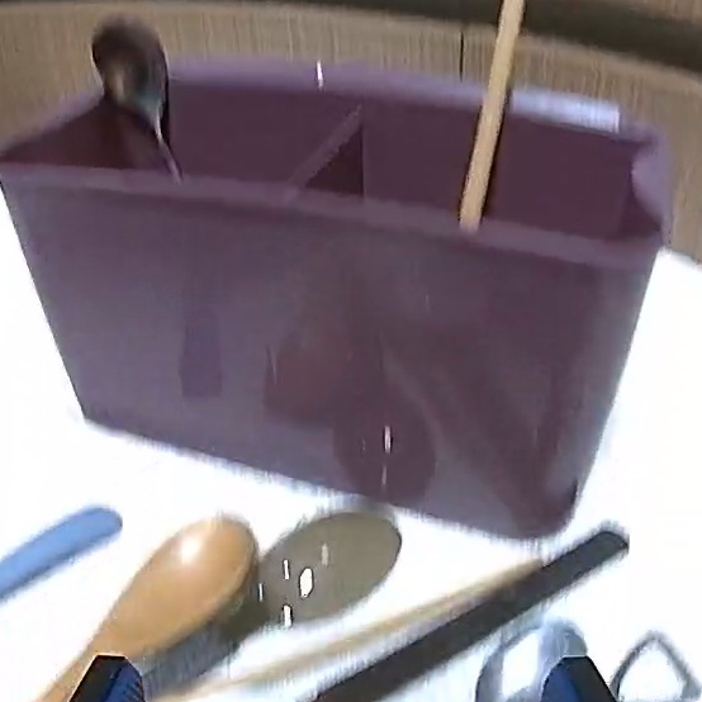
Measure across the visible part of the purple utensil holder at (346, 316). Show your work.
True size ≈ 13.2 cm
Edges: (254, 471), (364, 73)
Size in the image = sqrt((364 - 254)^2 + (471 - 73)^2) = 413 px
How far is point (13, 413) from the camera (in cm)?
27.8
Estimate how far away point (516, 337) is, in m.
0.179
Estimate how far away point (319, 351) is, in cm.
20.5
